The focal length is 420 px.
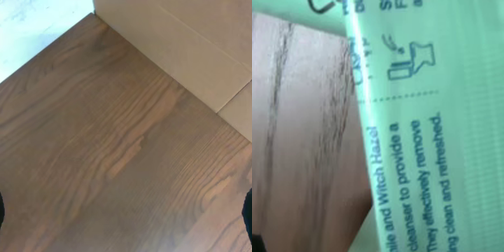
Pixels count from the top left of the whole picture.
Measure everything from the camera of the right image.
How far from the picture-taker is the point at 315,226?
12.9 cm

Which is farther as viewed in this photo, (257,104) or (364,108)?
(257,104)

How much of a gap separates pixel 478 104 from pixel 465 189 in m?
0.014

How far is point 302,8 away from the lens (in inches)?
3.08

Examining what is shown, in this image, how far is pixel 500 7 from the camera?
61 millimetres

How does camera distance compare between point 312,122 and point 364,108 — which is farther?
point 312,122

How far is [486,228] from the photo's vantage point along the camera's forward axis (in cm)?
6.6

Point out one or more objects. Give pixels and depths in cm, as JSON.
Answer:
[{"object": "green wipes packet", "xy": [464, 111], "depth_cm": 6.3}]

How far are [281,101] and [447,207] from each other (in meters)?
0.071

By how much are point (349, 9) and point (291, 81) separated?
0.060 metres

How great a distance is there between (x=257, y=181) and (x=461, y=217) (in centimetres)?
8.1

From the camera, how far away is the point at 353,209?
0.407 ft

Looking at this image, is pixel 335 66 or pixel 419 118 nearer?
pixel 419 118

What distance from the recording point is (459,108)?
6.3 cm

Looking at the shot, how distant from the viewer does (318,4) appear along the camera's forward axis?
7.6cm

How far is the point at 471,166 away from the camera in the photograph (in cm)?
6.4

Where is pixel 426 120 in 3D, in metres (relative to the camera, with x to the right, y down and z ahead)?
(0.008, -0.001, 0.063)

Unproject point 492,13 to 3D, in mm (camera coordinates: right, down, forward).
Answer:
(17, -17, 61)
